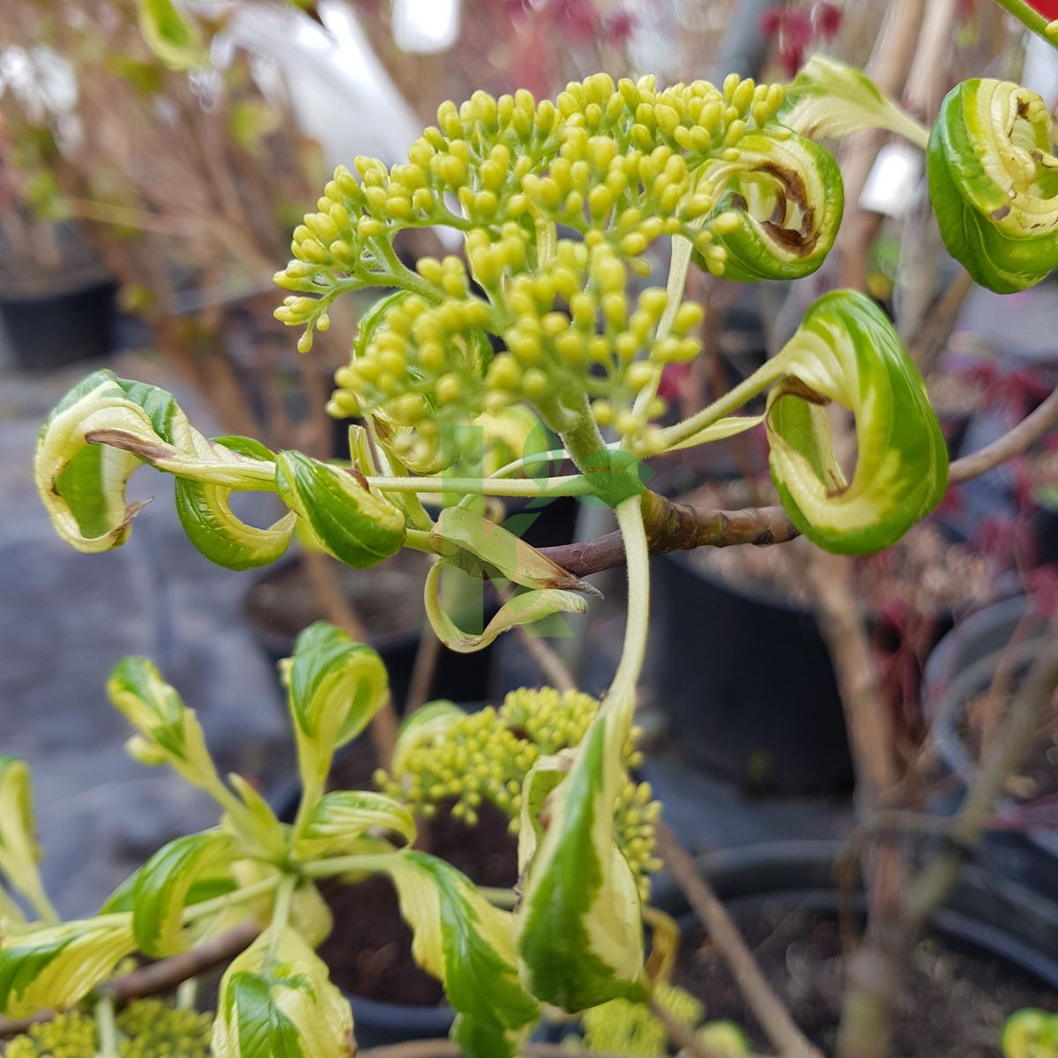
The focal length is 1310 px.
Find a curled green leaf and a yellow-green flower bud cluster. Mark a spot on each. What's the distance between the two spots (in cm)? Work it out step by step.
Curled green leaf: pixel (577, 880), depth ≈ 16.3 cm
Yellow-green flower bud cluster: pixel (530, 184), depth ≈ 17.3 cm
Offset in the image plane ≈ 8.9 cm
Depth offset = 17.3 - 16.3 = 1.0 cm
Straight-line distance = √(offset in the image plane² + depth offset²) = √(8.9² + 1.0²) = 9.0 cm
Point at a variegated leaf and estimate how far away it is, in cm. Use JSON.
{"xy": [157, 440], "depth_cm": 19.0}
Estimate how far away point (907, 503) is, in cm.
16.6
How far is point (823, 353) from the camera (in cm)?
17.3
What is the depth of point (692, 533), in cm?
18.6
